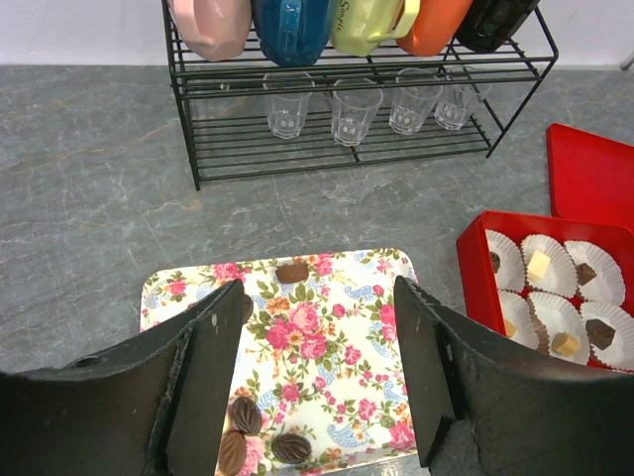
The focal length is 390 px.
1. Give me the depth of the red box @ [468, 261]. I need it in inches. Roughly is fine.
Depth: 18 inches.
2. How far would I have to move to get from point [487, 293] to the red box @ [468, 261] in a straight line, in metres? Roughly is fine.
Straight line: 0.06 metres.
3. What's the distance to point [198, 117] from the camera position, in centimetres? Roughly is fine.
It's about 54 centimetres away.
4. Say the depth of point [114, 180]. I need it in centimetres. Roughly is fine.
47 centimetres.
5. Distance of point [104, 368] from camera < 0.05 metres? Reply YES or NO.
NO
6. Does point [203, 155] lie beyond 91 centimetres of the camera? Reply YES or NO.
NO
